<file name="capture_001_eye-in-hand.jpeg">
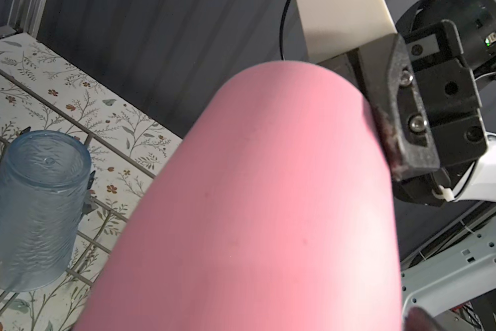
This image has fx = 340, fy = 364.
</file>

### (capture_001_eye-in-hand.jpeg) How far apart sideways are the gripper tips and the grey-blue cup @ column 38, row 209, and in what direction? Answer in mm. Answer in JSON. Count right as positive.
{"right_mm": -181}

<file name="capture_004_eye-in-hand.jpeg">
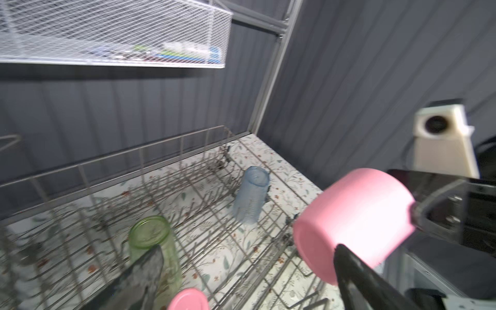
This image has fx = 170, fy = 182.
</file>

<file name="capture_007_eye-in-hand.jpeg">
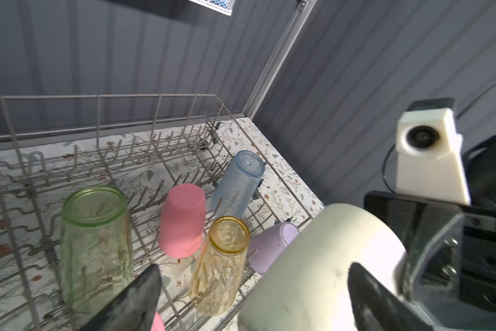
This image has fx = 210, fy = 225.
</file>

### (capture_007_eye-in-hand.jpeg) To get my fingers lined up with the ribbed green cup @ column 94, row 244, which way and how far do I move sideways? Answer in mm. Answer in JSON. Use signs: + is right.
{"right_mm": -173}

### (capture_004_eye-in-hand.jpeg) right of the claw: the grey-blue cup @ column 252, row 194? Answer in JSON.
{"result": true}

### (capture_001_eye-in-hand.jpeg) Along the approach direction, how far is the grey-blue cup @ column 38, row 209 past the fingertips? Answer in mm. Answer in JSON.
{"result_mm": 168}

